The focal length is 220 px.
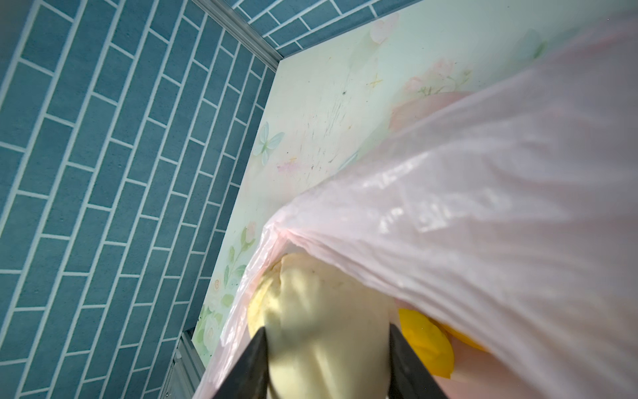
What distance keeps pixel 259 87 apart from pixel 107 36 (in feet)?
1.012

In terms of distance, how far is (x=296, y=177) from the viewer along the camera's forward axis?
1.436 feet

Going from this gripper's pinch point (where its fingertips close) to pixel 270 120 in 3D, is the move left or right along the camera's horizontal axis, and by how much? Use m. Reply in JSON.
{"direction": "left", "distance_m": 0.133}

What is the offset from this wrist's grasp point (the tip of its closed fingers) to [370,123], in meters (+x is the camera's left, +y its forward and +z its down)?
(-0.073, 0.256, -0.174)

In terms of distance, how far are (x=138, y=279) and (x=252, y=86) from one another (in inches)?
20.68

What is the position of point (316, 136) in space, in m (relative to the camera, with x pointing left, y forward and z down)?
(0.015, 0.429, -0.128)

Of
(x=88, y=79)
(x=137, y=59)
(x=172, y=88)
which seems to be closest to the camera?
(x=88, y=79)

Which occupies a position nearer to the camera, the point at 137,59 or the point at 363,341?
the point at 363,341

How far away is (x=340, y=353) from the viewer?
0.248 feet

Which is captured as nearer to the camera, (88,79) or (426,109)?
(426,109)

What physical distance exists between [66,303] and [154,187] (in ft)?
0.829

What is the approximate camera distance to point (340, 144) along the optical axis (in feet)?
1.252

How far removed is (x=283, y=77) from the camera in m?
0.563

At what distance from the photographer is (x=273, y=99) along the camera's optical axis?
571 millimetres

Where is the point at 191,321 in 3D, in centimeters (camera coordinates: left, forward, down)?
(36.2, 60.8, 28.7)

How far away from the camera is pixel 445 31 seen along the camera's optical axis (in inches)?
11.96

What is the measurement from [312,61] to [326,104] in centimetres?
13.4

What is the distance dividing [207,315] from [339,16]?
0.682m

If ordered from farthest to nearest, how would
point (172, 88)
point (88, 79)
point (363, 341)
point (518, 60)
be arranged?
point (172, 88), point (88, 79), point (518, 60), point (363, 341)

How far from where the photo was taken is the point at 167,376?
589 mm

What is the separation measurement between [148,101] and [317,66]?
1.175 ft

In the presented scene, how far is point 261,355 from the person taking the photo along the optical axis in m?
0.081

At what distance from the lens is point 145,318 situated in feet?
1.733

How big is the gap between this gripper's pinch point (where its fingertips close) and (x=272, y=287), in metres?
0.029

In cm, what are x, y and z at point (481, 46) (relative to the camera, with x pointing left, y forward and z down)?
(-18.8, 26.8, -18.2)

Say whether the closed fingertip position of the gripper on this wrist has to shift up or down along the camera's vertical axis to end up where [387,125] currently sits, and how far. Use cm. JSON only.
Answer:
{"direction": "up", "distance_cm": 16.4}
